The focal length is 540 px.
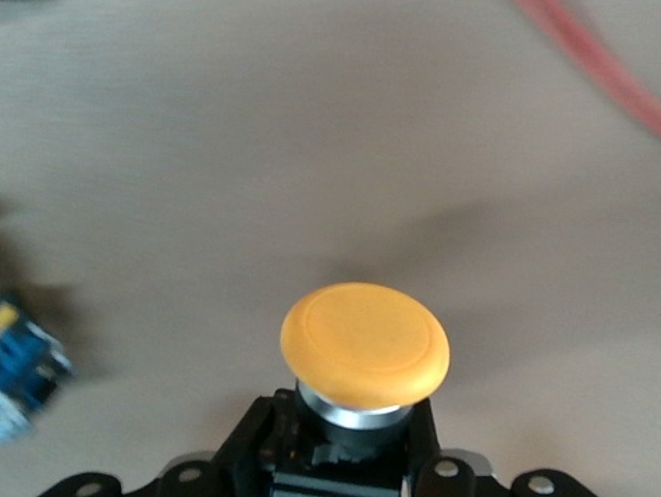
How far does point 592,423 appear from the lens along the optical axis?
193 millimetres

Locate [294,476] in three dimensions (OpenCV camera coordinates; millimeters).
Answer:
(-8, 54, 131)

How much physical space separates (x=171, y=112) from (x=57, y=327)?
0.098m

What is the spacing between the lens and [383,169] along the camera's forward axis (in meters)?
0.156

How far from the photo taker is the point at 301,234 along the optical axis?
6.71 inches

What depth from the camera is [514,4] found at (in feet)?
0.424

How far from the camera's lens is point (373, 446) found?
5.22 inches

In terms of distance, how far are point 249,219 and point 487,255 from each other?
7.5cm

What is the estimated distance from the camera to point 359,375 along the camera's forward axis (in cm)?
12.3

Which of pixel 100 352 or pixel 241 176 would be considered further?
pixel 100 352

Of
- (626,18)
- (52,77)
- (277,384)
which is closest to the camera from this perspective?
(626,18)

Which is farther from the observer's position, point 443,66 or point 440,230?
point 440,230

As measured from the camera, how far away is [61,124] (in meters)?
0.163

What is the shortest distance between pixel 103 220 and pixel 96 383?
7.3cm

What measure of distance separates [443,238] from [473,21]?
64 mm

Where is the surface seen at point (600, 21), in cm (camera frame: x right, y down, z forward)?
(6.8, -5.7, 12.8)

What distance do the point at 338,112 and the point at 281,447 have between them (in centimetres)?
9.0

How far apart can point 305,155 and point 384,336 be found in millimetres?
59

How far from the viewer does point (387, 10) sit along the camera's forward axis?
134 mm

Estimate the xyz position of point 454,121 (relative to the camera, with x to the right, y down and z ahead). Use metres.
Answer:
(0.035, -0.035, 0.146)

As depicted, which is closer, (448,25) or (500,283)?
(448,25)

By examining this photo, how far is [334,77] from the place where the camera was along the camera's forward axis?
14.5cm

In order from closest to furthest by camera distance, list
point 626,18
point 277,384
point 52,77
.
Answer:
point 626,18, point 52,77, point 277,384
